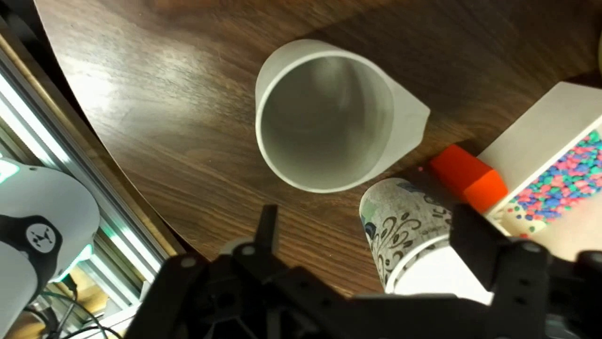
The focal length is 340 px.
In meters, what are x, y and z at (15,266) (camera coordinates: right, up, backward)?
(-0.304, -0.100, -0.364)

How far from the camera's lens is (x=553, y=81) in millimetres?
313

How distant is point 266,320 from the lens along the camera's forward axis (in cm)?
9.8

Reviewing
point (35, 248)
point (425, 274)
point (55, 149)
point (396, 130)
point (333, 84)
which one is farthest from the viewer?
point (55, 149)

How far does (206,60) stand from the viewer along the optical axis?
0.26m

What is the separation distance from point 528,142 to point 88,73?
0.36 metres

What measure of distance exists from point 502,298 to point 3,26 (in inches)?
23.85

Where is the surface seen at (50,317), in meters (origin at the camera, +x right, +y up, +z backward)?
(-0.417, -0.240, -0.570)

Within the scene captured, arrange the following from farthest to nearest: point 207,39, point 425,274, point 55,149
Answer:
point 55,149 > point 207,39 > point 425,274

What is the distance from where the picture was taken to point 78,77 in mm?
252

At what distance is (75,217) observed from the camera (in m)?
0.46

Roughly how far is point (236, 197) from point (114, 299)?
43.4 cm

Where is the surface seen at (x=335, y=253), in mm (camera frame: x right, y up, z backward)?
(33, -85, -359)

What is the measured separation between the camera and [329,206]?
1.094 ft

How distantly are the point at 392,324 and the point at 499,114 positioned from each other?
0.30 m

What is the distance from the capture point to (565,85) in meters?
0.31

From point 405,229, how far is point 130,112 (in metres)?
0.23

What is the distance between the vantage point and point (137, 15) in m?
0.24

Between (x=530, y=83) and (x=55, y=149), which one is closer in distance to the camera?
(x=530, y=83)

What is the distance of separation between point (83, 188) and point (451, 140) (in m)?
0.48

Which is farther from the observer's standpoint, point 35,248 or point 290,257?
point 35,248

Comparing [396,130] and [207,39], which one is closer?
[396,130]

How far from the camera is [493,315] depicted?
0.255 ft
